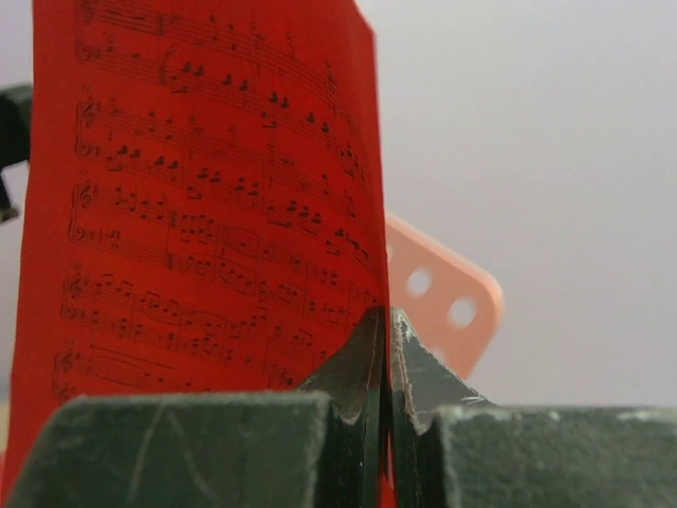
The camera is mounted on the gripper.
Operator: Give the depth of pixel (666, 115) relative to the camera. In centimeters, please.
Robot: 52.0
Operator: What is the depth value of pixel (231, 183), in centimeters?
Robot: 17.2
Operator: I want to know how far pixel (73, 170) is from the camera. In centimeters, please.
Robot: 18.9
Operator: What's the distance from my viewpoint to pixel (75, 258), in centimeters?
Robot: 19.5
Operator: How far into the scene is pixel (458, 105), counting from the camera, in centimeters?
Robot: 58.5
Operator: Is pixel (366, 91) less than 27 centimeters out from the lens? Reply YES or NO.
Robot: YES.
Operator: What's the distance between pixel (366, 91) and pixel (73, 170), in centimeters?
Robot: 12.7
